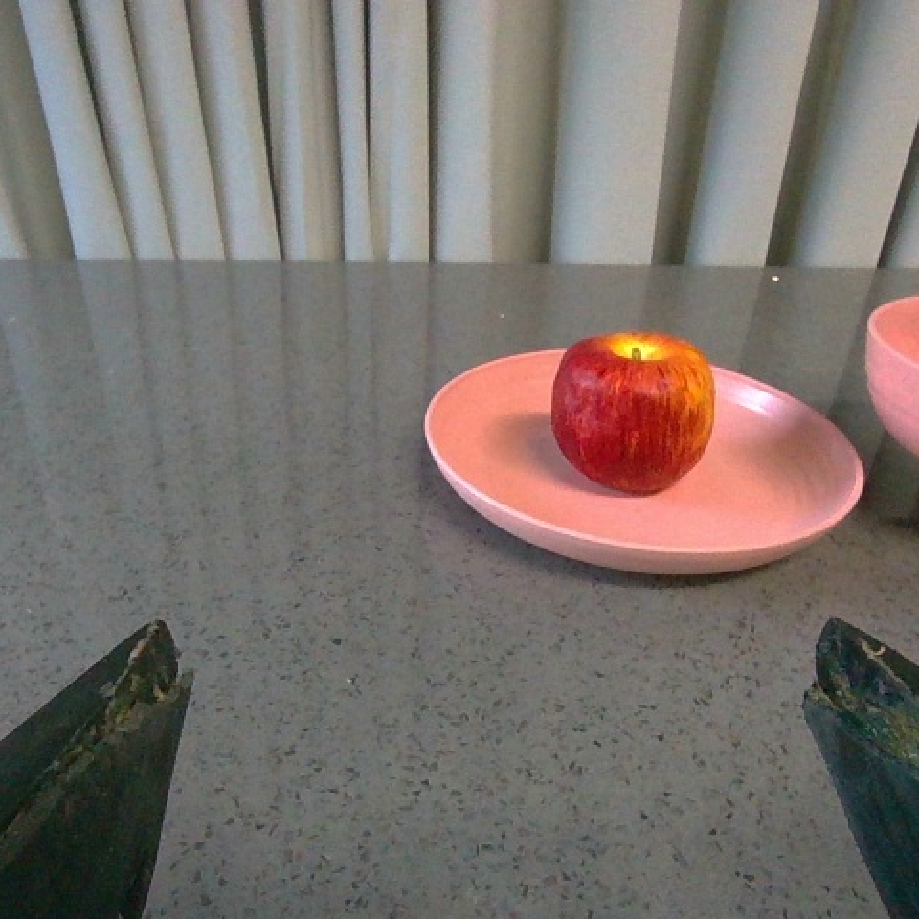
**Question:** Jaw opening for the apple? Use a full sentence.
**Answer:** To grasp the apple, the gripper must open about 67 mm.

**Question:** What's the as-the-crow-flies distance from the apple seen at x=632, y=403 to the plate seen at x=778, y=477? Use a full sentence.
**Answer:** The apple seen at x=632, y=403 and the plate seen at x=778, y=477 sit about 97 mm from each other.

